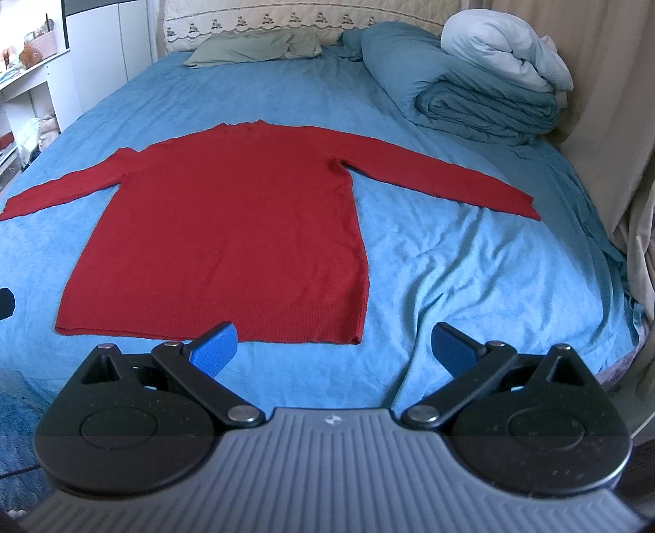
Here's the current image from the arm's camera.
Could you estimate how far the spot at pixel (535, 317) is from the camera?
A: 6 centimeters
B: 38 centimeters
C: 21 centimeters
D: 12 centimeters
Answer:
B
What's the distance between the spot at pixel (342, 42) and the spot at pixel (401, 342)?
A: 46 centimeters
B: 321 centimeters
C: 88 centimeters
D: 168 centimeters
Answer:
D
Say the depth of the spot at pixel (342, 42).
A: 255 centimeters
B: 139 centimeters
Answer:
B
